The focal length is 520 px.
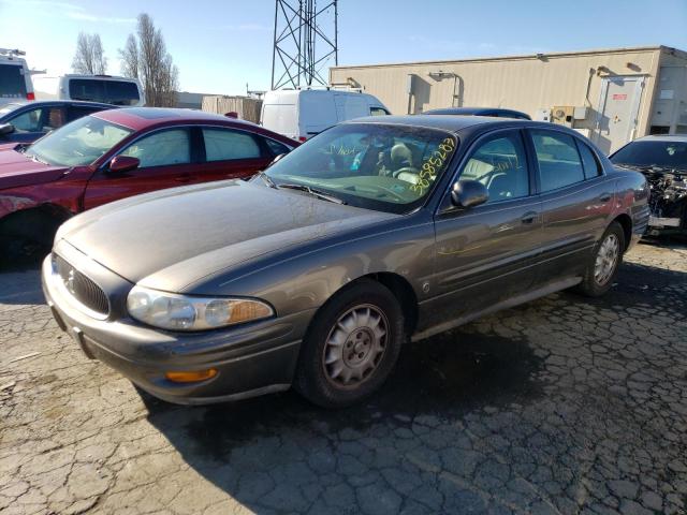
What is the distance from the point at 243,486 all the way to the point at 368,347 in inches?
39.0

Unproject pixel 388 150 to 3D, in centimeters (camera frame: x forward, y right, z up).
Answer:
(357, 31, 74)

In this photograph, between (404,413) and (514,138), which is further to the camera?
(514,138)

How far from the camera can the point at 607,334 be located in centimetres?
407

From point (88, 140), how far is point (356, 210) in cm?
373

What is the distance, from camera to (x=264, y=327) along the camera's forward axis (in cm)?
237

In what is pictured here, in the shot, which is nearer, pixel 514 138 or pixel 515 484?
pixel 515 484

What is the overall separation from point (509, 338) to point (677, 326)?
1556 mm

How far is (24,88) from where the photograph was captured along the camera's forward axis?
1307 centimetres

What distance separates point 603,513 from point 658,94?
15.1 m

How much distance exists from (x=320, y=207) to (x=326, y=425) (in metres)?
1.24

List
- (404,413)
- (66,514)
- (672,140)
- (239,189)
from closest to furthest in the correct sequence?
(66,514) → (404,413) → (239,189) → (672,140)

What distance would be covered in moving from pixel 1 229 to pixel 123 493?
11.8 feet

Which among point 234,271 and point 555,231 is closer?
point 234,271

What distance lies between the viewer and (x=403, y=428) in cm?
273

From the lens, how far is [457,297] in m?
3.31

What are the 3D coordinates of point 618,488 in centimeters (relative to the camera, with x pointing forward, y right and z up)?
(235, 125, -105)

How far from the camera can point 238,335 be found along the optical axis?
2.31 metres

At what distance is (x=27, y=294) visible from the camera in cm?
438

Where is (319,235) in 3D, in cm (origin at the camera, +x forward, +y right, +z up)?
(266, -12, 11)

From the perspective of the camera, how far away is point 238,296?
7.56 ft

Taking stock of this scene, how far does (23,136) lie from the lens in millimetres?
7898

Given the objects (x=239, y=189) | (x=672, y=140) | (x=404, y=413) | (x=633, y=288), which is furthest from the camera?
(x=672, y=140)
